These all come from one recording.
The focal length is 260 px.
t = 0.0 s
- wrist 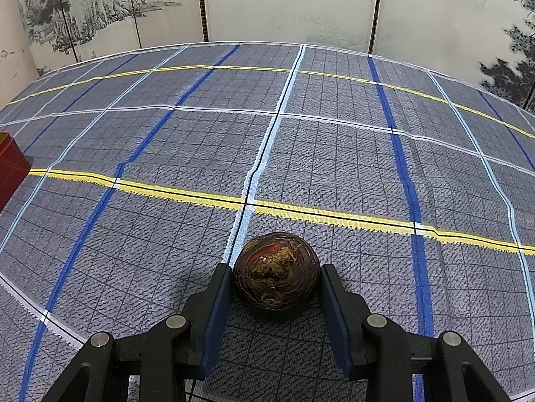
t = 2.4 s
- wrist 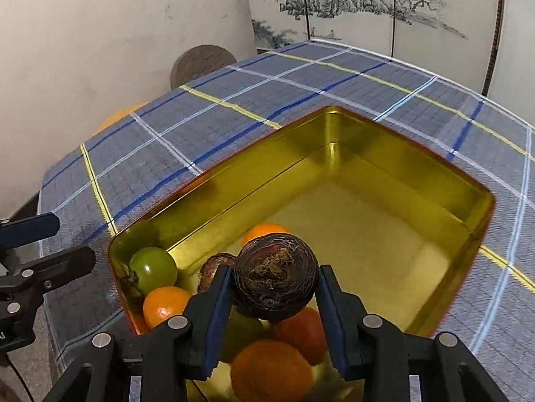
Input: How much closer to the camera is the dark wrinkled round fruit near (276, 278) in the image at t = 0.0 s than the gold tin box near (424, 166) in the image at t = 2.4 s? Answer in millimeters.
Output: 88 mm
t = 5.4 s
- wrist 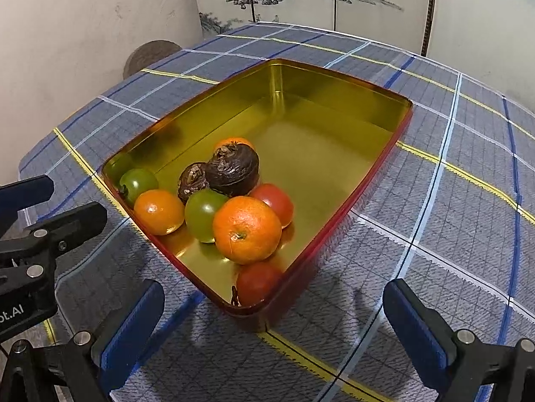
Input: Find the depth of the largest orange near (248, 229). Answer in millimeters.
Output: 141 mm
